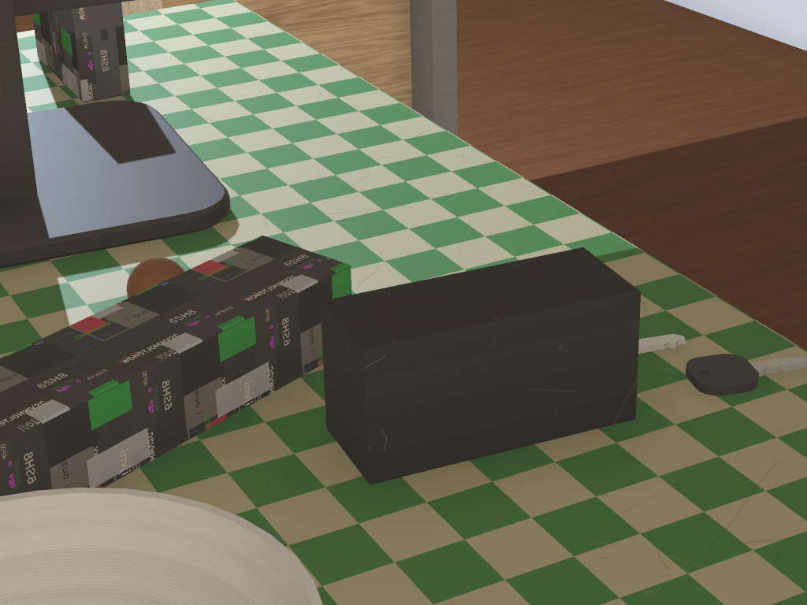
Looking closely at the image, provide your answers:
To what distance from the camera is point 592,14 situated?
3.890m

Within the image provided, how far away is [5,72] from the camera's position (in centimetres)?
75.8

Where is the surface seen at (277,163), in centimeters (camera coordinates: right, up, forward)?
(-6.3, 6.9, 84.1)

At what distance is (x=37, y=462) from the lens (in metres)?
0.548

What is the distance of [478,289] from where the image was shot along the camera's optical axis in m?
0.589

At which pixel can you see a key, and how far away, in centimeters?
(734,373), 63.0 centimeters

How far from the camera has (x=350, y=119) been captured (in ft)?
2.939

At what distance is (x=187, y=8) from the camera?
3.571 feet

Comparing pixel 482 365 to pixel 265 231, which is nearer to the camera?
pixel 482 365

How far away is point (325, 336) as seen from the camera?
587mm

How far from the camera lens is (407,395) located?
22.20 inches

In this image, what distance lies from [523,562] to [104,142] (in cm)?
39.9

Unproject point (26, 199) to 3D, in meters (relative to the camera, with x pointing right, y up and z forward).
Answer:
(-0.174, 0.047, 0.781)

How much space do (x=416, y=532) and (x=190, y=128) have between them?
0.396 metres

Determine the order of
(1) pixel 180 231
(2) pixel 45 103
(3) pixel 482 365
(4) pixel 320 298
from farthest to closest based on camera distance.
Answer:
(2) pixel 45 103 → (1) pixel 180 231 → (4) pixel 320 298 → (3) pixel 482 365

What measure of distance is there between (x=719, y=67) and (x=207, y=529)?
3.166m

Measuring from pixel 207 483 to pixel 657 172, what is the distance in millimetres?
2512

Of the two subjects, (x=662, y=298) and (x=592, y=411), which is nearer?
(x=592, y=411)
